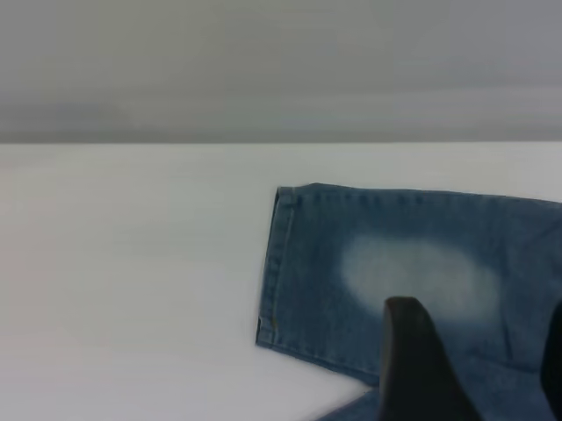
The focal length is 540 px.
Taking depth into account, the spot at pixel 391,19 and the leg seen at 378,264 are 268 mm apart.
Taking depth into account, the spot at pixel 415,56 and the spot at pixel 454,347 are 331 mm apart.
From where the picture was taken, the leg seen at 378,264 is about 593 mm away.
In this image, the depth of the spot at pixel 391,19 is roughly 591 mm.
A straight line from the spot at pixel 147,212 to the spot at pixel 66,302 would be 131 mm long.
